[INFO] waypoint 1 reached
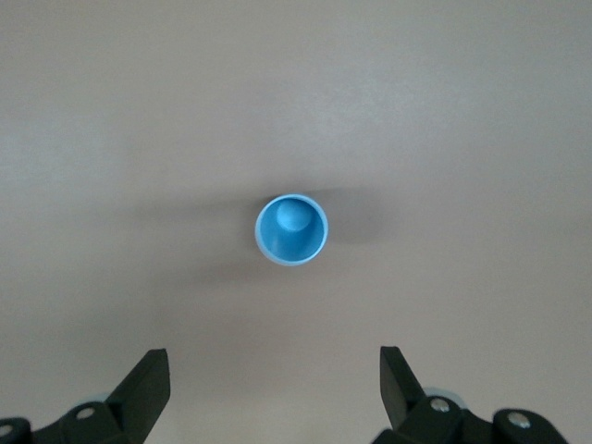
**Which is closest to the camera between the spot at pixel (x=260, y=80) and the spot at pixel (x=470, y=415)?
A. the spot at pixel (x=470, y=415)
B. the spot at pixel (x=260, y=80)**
A

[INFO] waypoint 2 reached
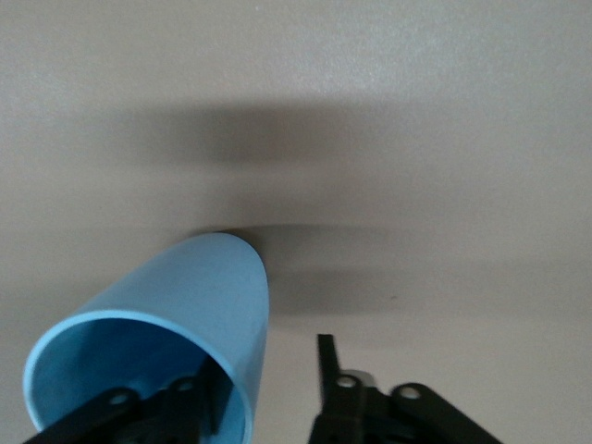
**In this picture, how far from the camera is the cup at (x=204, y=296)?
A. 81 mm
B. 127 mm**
B

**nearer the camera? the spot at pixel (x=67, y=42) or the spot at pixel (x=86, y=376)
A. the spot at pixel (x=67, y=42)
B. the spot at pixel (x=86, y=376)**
B

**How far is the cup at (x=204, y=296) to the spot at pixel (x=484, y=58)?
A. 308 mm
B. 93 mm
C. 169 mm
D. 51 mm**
C

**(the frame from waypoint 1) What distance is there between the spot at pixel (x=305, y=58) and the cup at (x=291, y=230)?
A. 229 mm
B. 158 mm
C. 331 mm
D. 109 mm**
A

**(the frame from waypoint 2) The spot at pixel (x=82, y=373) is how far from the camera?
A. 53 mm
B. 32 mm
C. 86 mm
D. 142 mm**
D

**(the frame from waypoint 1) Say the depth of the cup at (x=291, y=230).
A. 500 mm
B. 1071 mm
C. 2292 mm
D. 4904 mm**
A

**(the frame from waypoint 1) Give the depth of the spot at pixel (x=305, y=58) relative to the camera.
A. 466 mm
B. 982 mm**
A

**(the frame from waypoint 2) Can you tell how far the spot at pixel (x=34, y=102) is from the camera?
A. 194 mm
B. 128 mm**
A

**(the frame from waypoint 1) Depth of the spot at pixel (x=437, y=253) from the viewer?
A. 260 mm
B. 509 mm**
B

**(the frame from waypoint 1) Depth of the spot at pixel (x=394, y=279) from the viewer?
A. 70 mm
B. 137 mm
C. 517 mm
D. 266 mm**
C

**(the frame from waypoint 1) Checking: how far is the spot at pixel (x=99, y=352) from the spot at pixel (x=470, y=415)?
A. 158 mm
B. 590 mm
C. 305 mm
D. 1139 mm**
B

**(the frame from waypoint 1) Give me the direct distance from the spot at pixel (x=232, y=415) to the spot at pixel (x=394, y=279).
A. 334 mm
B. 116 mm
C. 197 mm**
A

